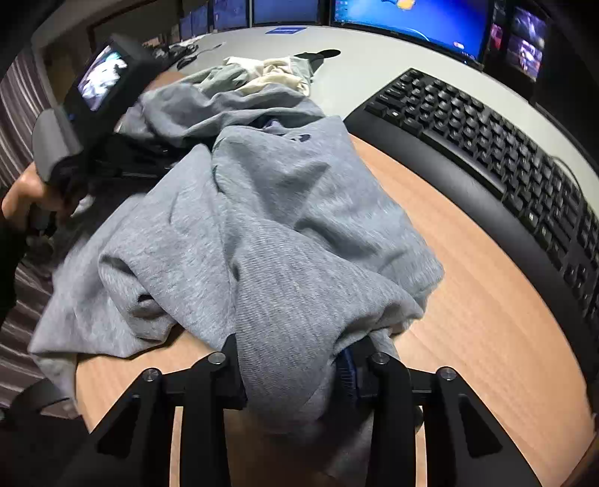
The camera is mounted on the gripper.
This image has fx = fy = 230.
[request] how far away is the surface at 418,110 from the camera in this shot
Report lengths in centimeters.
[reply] Close to 19.3 cm.
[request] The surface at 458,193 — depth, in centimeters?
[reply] About 15.9 cm from the camera.
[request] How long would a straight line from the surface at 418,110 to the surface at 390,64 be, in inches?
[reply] They're about 7.0 in apart.
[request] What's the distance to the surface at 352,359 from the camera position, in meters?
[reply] It's about 0.081 m away.
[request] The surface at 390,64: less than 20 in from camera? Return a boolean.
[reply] True
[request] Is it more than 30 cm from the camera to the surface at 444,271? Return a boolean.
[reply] False
